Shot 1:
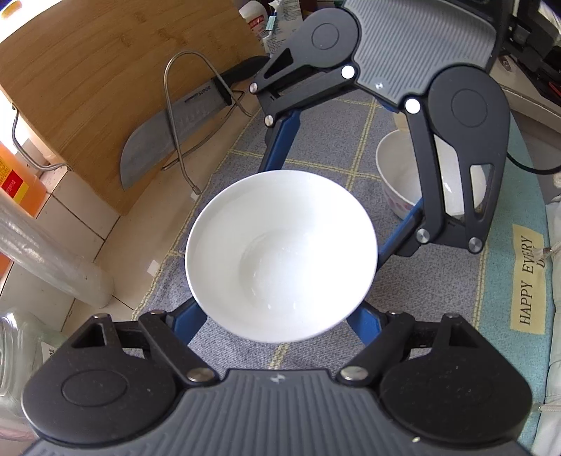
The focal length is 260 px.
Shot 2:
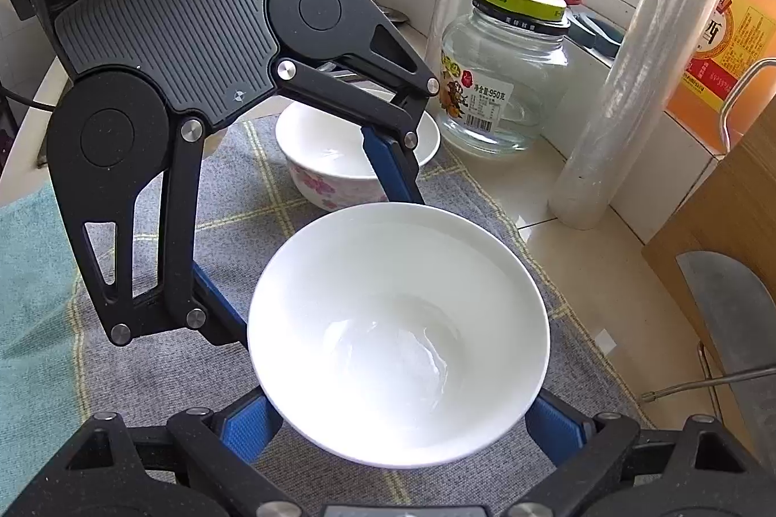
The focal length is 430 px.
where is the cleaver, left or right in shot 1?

left

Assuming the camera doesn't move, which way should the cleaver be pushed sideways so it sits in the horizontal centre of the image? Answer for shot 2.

left

